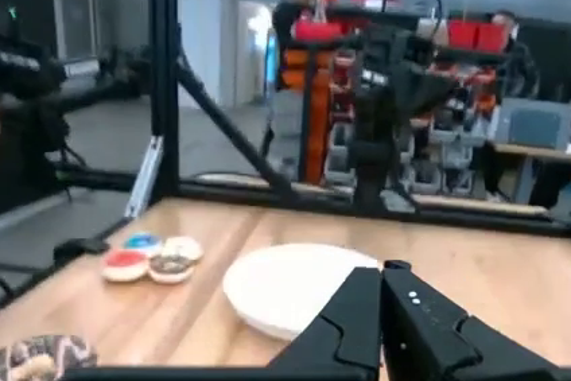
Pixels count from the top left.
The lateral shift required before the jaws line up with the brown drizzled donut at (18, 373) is 235 millimeters to the left.
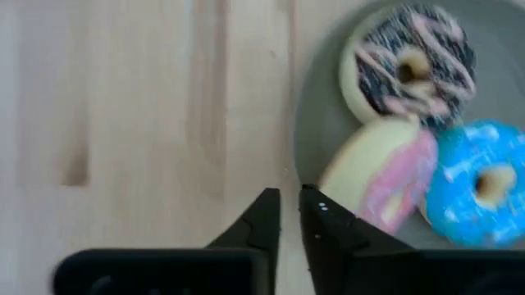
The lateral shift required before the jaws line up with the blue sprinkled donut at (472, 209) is 112 millimeters to the right.
